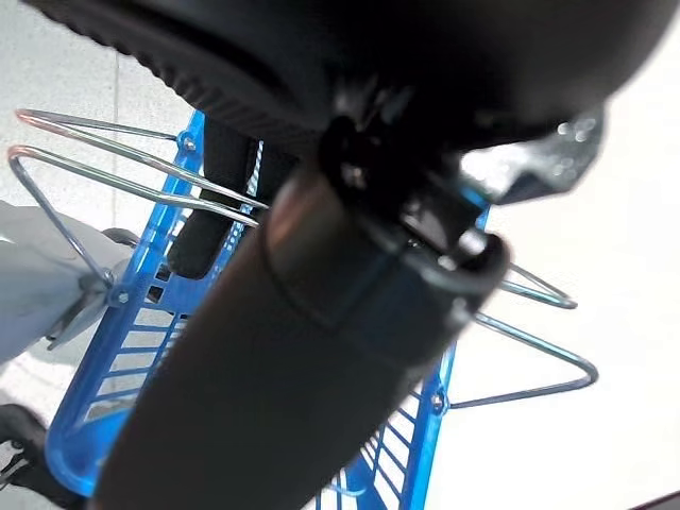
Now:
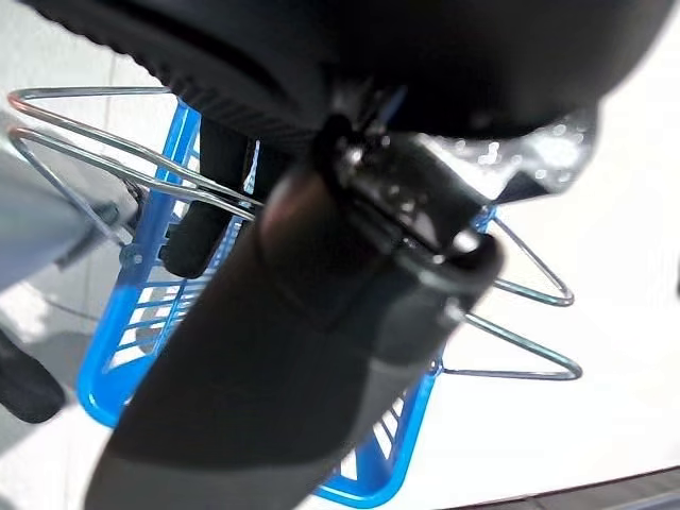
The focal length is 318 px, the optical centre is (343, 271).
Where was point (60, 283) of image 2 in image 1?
hidden
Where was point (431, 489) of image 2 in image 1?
out of view
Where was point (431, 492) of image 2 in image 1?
out of view
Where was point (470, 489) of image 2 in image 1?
out of view
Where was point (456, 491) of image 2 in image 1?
out of view
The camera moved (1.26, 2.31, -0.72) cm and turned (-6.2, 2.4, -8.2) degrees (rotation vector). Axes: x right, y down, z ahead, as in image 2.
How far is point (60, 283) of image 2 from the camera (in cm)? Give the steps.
Same point in image 1: hidden, so can't triangulate
Depth by eye ~ 43.4 cm
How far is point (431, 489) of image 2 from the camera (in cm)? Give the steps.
Same point in image 1: out of view, so can't triangulate
Depth by eye ~ 67.0 cm
